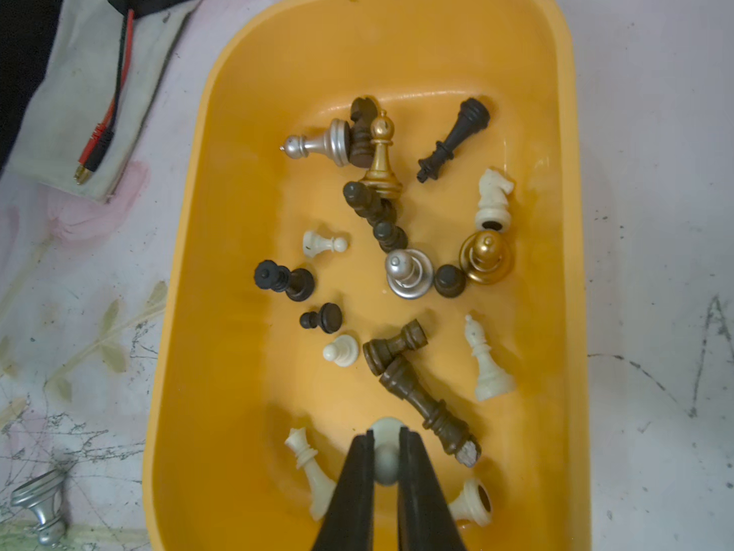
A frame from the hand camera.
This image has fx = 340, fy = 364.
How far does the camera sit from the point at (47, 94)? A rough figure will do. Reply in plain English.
Along the camera's viewing axis, the point at (47, 94) is 0.28 metres out.
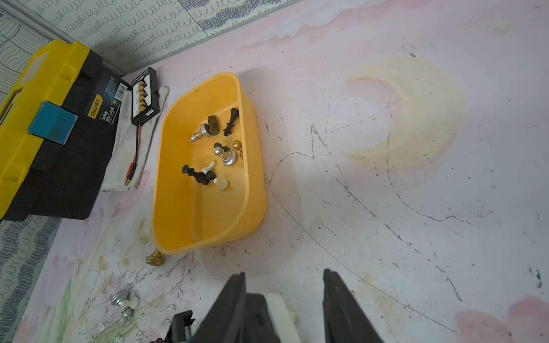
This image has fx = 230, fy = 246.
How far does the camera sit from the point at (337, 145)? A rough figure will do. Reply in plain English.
Along the camera's viewing axis, the point at (337, 145) is 0.30 metres out.
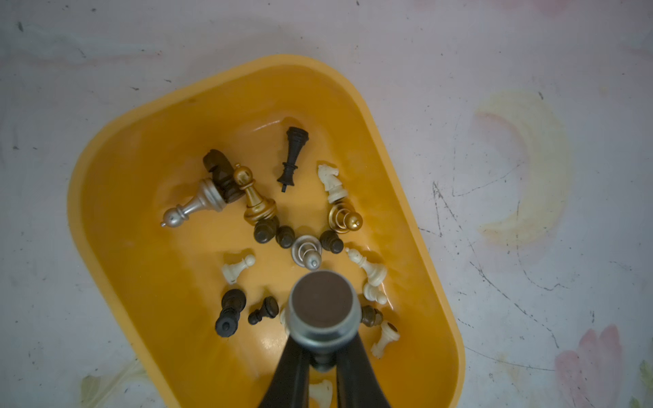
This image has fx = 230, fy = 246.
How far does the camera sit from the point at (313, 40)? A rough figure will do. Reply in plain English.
Along the camera's viewing axis, the point at (313, 40) is 0.19 metres out.
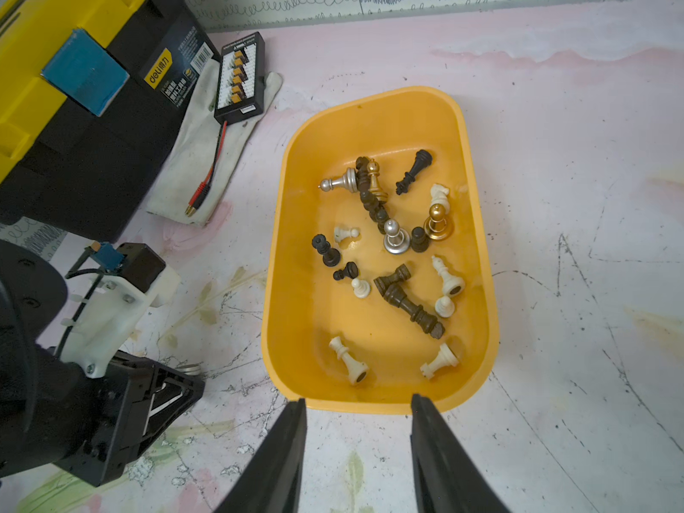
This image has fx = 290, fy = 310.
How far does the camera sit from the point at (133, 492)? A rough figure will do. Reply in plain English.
Along the camera's viewing axis, the point at (133, 492) is 0.29 metres out.
